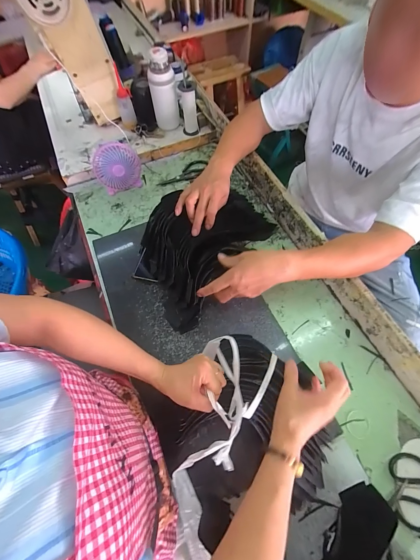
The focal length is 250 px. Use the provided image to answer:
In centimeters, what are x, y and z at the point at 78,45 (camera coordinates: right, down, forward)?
(-34.5, -61.5, 66.5)

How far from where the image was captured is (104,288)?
63.3 cm

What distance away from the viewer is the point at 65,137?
94.0 cm

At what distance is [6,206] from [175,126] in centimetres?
169.4

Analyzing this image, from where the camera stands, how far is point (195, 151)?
89.5 cm

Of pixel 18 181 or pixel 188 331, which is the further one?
pixel 18 181

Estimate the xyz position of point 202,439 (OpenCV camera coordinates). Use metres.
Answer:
(-0.015, 0.296, 0.472)

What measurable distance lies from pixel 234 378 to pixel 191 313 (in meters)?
0.184

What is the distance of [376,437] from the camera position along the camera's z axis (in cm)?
48.6

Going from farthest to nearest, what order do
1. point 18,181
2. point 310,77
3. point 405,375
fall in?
point 18,181 → point 310,77 → point 405,375

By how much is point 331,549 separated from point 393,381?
0.317 meters

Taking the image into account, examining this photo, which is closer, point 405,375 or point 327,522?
point 327,522

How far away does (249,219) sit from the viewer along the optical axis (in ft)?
1.931

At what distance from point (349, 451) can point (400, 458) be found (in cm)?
9.3

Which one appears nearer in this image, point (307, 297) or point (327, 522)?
point (327, 522)

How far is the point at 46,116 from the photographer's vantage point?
93.8 centimetres

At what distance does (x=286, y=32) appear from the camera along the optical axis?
6.059 ft

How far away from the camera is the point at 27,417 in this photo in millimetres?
186

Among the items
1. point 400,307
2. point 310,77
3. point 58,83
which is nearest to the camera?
point 310,77

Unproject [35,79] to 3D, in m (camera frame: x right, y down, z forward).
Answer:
(-0.710, -0.813, 1.033)

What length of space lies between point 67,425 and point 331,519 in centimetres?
46.0

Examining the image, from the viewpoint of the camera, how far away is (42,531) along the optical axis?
0.157 m

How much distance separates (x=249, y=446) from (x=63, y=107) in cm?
127.9
